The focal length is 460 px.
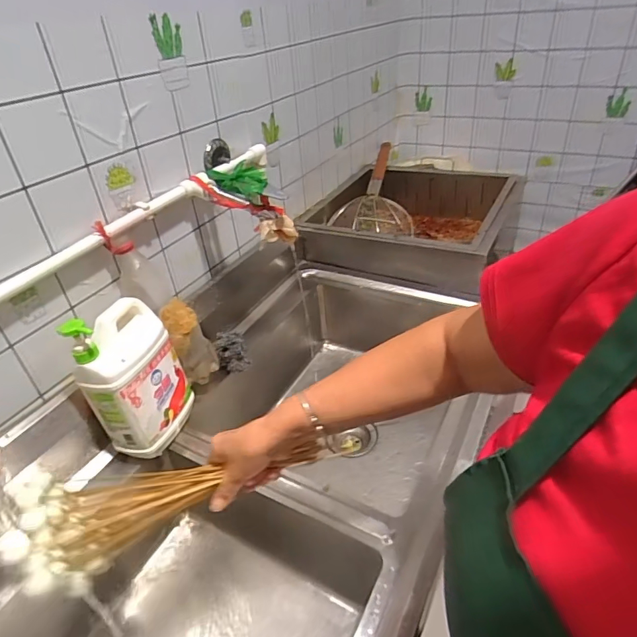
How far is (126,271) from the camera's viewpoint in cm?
77.7

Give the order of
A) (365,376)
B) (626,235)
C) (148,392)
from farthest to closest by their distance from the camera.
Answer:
(148,392) > (365,376) > (626,235)

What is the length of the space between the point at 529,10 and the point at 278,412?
58.41 inches

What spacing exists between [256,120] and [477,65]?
93.5cm

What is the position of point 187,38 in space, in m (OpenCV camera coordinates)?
(-0.243, -0.519, 0.838)

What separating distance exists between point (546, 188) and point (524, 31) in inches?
19.90

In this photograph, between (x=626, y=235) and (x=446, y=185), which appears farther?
(x=446, y=185)

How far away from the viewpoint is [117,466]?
2.506ft

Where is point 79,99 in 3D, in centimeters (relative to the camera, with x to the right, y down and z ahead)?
(-33.5, -30.7, 63.5)

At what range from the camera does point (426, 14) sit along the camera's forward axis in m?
1.458

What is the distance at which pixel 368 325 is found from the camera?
115.0cm

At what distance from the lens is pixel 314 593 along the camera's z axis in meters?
0.755

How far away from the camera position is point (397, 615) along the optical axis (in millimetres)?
548

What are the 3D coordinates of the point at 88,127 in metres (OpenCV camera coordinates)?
(-0.336, -0.279, 0.664)

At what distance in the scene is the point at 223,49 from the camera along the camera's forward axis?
3.061ft

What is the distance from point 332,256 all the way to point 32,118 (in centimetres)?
73.2

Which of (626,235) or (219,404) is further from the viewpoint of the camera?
(219,404)

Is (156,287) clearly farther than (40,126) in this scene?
Yes

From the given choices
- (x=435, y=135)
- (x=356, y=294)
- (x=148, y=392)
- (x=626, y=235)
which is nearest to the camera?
(x=626, y=235)

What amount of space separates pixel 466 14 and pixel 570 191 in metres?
0.678

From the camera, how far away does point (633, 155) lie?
1.427 m

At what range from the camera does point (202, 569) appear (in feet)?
2.660

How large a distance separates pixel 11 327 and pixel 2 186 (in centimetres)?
19.3
